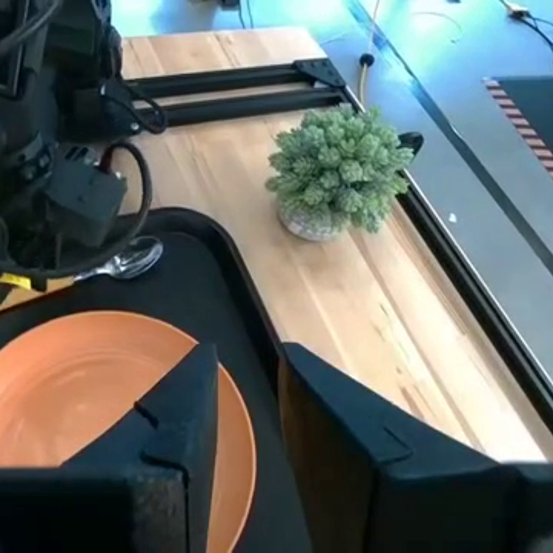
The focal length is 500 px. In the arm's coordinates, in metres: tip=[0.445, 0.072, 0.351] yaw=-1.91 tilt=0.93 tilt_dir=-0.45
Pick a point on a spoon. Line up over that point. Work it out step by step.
Spoon: pixel (137, 260)
Where the gripper would land: (158, 531)
Gap right in the picture: about -0.037 m
Gap up in the picture: about 0.254 m
Picture right, in the arm's axes = (cos(yaw), sin(yaw)) = (cos(-1.91), sin(-1.91)) = (-0.333, -0.943)
Picture up, in the arm's axes = (-sin(yaw), cos(yaw)) = (0.943, -0.333)
Move = gap right * picture right + gap up * picture up = -0.037 * (-0.333, -0.943) + 0.254 * (0.943, -0.333) = (0.252, -0.050) m
Goal = tip + move = (0.445, 0.072) + (0.252, -0.050) = (0.697, 0.022) m
Length of the move = sqrt(0.252^2 + (-0.050)^2) = 0.257 m
Lined up to begin with (within 0.02 m)? 0.257 >= 0.02, so no
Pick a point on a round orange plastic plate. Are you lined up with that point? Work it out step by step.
Round orange plastic plate: pixel (62, 383)
Where the gripper would land: (158, 531)
Gap right in the picture: about -0.094 m
Gap up in the picture: about 0.116 m
Picture right, in the arm's axes = (cos(yaw), sin(yaw)) = (cos(-1.91), sin(-1.91)) = (-0.333, -0.943)
Picture up, in the arm's axes = (-sin(yaw), cos(yaw)) = (0.943, -0.333)
Move = gap right * picture right + gap up * picture up = -0.094 * (-0.333, -0.943) + 0.116 * (0.943, -0.333) = (0.141, 0.050) m
Goal = tip + move = (0.445, 0.072) + (0.141, 0.050) = (0.586, 0.122) m
Length of the move = sqrt(0.141^2 + 0.050^2) = 0.150 m
Lined up (within 0.02 m)? 0.150 >= 0.02, so no
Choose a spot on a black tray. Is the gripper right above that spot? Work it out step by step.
Black tray: pixel (194, 292)
Where the gripper would land: (158, 531)
Gap right in the picture: about 0.026 m
Gap up in the picture: about 0.228 m
Picture right, in the arm's axes = (cos(yaw), sin(yaw)) = (cos(-1.91), sin(-1.91)) = (-0.333, -0.943)
Picture up, in the arm's axes = (-sin(yaw), cos(yaw)) = (0.943, -0.333)
Move = gap right * picture right + gap up * picture up = 0.026 * (-0.333, -0.943) + 0.228 * (0.943, -0.333) = (0.206, -0.100) m
Goal = tip + move = (0.445, 0.072) + (0.206, -0.100) = (0.651, -0.028) m
Length of the move = sqrt(0.206^2 + (-0.100)^2) = 0.229 m
Lined up (within 0.02 m)? 0.229 >= 0.02, so no
